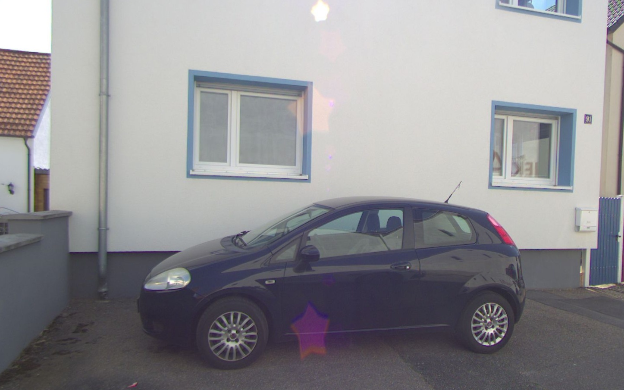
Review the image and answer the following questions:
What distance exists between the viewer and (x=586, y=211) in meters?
7.35

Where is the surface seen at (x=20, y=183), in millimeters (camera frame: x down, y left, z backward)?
(-435, 12370, -18610)

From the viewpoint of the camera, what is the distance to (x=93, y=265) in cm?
575

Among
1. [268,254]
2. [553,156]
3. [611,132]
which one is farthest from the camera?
[611,132]

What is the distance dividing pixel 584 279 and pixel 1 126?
21256 mm

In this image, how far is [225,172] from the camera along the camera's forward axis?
19.7 feet

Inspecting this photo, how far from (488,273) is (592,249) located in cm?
515

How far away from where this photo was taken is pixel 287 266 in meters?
3.72

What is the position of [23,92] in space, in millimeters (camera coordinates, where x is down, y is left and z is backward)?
(-4426, 12970, -19853)

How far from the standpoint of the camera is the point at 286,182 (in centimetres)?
620

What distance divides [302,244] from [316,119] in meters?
3.03

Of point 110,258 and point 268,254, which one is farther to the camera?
point 110,258

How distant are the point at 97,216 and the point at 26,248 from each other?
1412 mm

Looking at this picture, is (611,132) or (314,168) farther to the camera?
(611,132)

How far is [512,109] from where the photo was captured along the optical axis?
745cm

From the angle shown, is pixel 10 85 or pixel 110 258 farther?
pixel 10 85

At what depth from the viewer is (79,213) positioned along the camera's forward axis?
220 inches

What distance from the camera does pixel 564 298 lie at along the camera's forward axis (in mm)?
6463

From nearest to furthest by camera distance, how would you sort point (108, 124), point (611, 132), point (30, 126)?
1. point (108, 124)
2. point (611, 132)
3. point (30, 126)

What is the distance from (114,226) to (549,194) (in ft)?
22.8

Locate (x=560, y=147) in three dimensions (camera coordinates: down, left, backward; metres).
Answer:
(-0.83, -4.50, -7.52)

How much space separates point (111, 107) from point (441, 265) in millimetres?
4557

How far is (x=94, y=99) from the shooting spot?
5.63 meters
